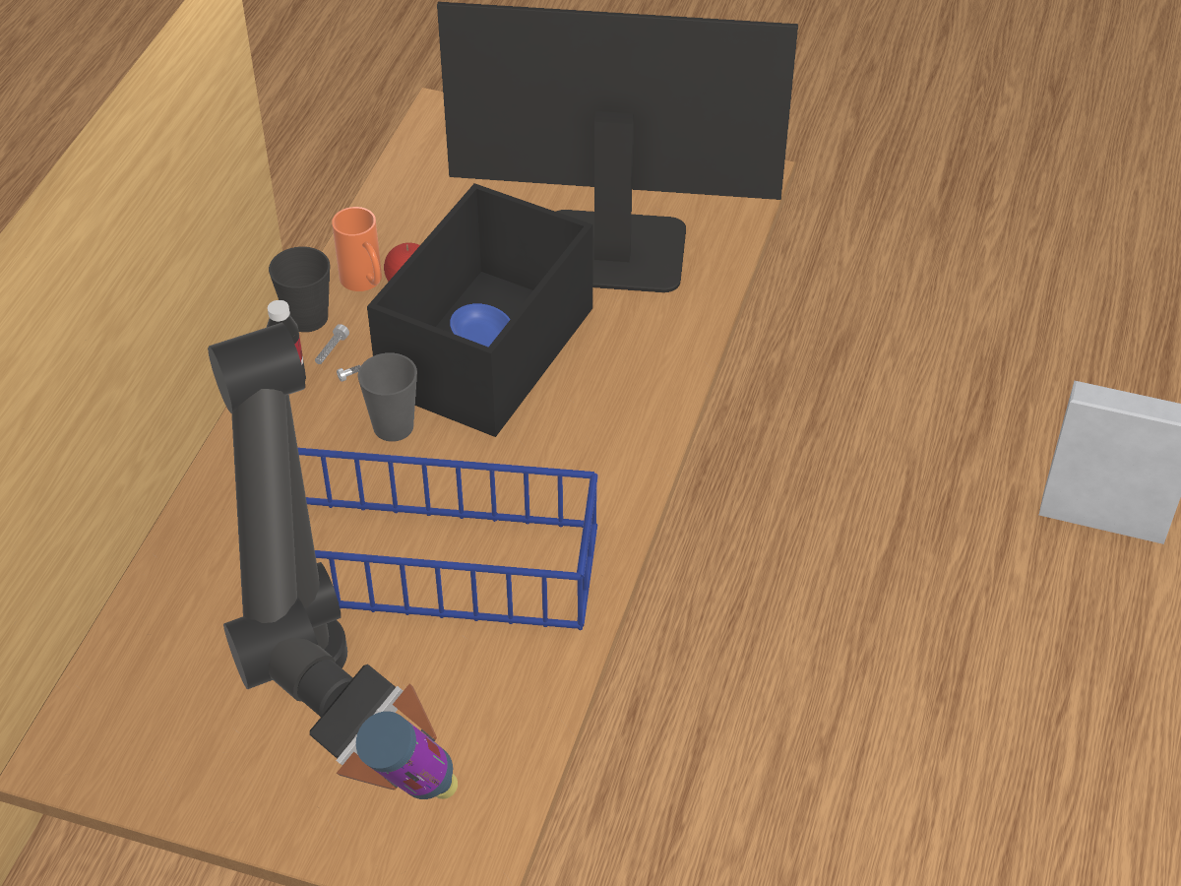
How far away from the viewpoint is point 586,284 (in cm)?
282.3

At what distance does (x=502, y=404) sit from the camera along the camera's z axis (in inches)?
105.75

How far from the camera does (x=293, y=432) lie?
2.12 meters

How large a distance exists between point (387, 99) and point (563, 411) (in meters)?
2.02

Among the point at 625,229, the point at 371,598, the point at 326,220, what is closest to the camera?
the point at 371,598

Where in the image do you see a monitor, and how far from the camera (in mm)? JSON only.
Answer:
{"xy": [618, 116], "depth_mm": 2753}

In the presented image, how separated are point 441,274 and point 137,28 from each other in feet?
7.49

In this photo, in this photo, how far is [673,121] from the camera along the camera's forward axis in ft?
9.06

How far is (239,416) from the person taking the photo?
6.622 ft

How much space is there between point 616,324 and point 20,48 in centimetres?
246.3

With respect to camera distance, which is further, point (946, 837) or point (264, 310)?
point (264, 310)

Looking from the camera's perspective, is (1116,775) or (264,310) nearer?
(1116,775)

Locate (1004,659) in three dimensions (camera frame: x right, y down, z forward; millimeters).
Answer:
(755, 394, 3447)

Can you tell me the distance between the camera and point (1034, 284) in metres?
4.12

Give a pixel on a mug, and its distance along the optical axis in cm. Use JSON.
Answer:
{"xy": [356, 248], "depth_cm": 284.6}

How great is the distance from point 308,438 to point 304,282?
286 millimetres

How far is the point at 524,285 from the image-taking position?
2912 mm

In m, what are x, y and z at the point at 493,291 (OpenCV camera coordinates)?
(-0.149, -0.232, 2.907)

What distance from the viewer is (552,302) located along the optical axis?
8.937 feet
